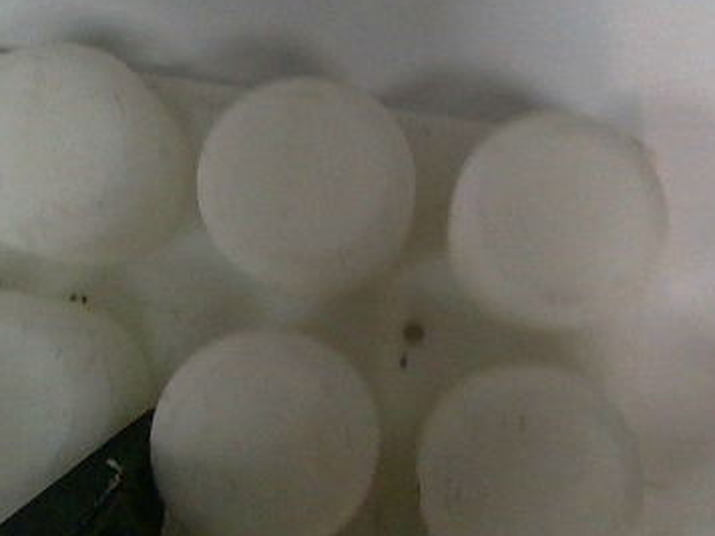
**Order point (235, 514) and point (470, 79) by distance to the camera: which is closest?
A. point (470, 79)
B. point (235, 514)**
B. point (235, 514)

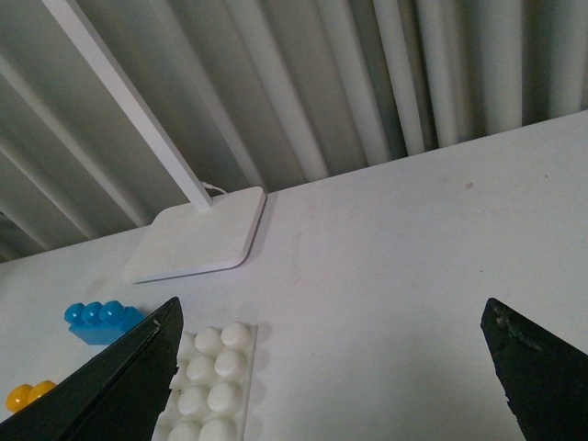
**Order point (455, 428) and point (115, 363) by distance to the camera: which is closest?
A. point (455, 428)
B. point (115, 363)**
B. point (115, 363)

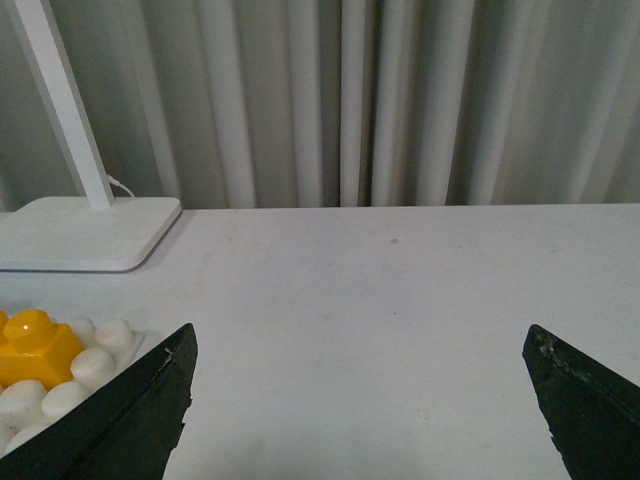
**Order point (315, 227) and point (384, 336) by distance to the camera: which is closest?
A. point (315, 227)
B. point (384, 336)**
B. point (384, 336)

